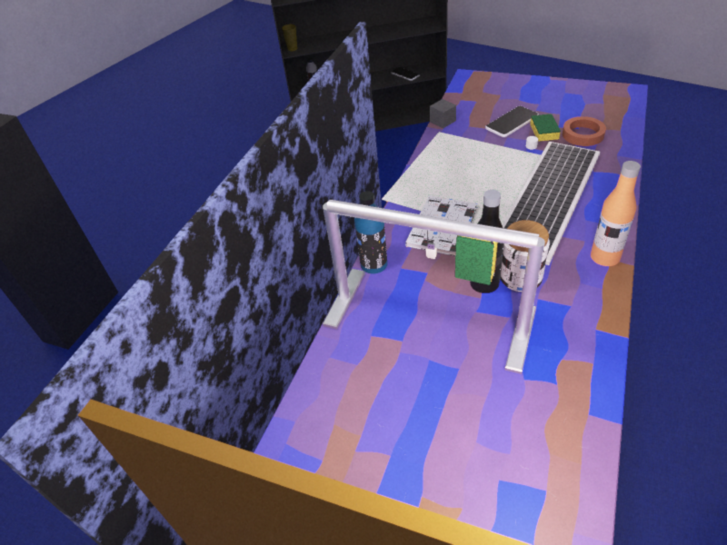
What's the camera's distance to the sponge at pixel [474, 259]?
99 cm
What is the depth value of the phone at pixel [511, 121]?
160 cm
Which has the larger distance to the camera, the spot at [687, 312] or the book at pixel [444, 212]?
The spot at [687, 312]
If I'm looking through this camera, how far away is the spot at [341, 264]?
111 cm
